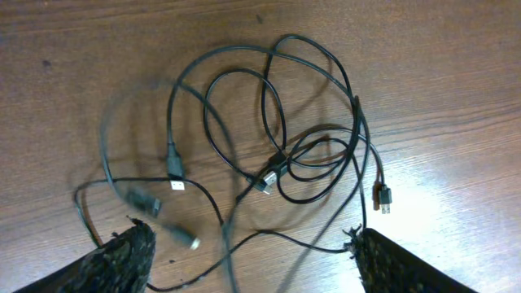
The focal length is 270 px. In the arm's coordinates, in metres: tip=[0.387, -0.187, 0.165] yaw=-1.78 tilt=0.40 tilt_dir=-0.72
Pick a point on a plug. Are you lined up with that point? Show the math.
Plug: pixel (384, 192)
Spot straight below the gripper: (225, 161)
Offset right in the image ≈ 0.182 m
Offset up in the image ≈ -0.040 m
Image right, in the arm's axes = (cos(yaw), sin(yaw)) = (cos(-1.78), sin(-1.78)) = (-0.208, -0.978)
Image up, in the arm's axes = (-sin(yaw), cos(yaw)) = (0.978, -0.208)
Move = offset right * image right + offset up * image up = 0.182 * (-0.208, -0.978) + (-0.040) * (0.978, -0.208) = (-0.077, -0.170) m
Goal = tip + move = (0.387, -0.187) + (-0.077, -0.170) = (0.310, -0.357) m
Length of the move = sqrt((-0.077)^2 + (-0.170)^2) = 0.187 m
Lined up (within 0.02 m)? 0.187 >= 0.02, so no
